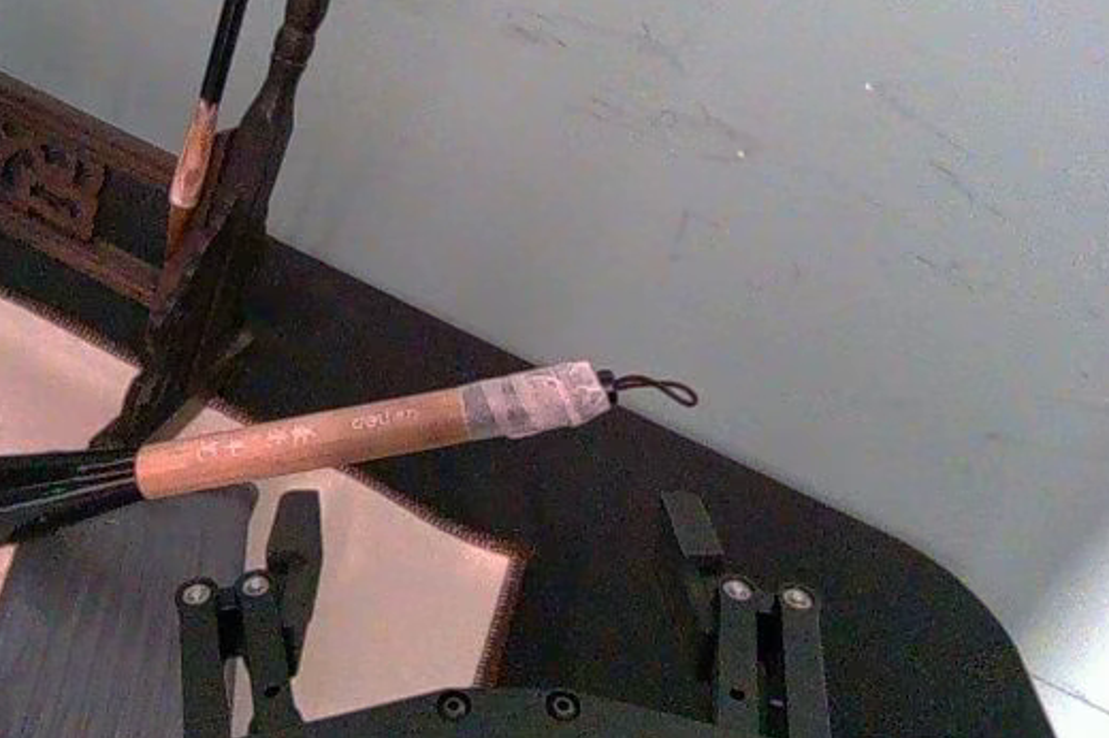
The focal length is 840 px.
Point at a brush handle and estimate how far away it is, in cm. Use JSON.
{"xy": [529, 402], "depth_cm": 19.7}
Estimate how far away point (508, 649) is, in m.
0.304
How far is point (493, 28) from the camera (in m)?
0.425
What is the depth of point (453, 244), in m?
0.472
